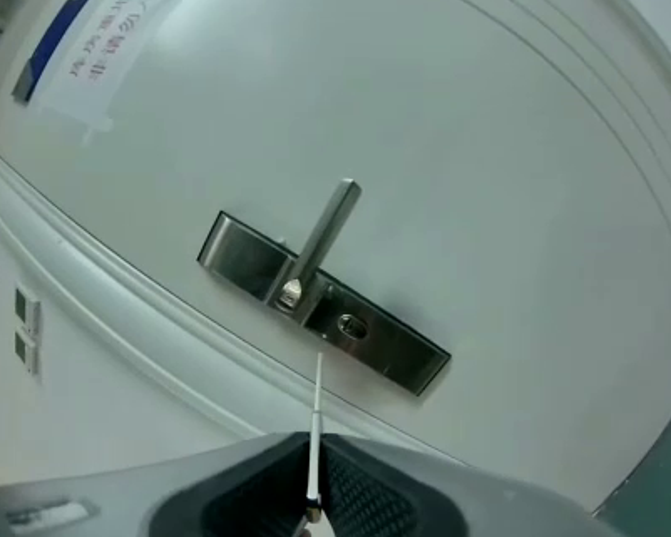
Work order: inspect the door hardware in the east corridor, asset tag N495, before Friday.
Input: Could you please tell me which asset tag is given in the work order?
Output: N495
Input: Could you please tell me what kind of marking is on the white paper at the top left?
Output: Lines of reddish characters
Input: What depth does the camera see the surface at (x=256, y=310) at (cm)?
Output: 28.8 cm.
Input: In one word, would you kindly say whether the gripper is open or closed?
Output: Closed
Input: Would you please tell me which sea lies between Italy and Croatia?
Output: The Adriatic Sea
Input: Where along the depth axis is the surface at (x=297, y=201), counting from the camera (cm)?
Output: 27.5 cm.
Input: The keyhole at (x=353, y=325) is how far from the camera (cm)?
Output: 27.8 cm.
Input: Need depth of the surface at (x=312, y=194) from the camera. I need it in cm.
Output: 27.4 cm.
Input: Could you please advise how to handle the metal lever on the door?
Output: Grip it firmly and turn it gently
